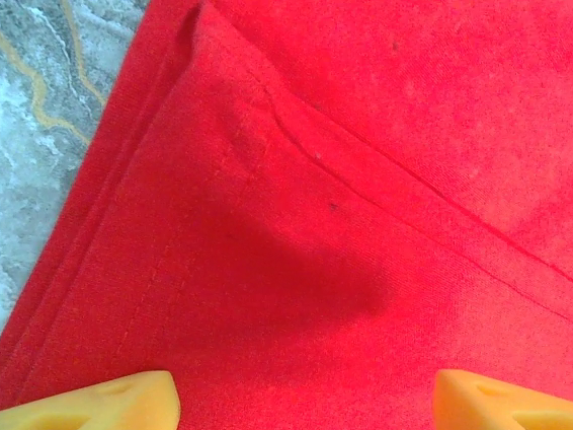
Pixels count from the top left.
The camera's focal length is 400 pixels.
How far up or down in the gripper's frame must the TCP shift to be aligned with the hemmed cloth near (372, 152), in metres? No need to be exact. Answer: Up 0.05 metres
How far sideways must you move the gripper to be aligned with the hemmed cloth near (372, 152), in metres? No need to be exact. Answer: Right 0.02 metres
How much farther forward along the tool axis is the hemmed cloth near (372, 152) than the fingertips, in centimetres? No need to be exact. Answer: 5 centimetres
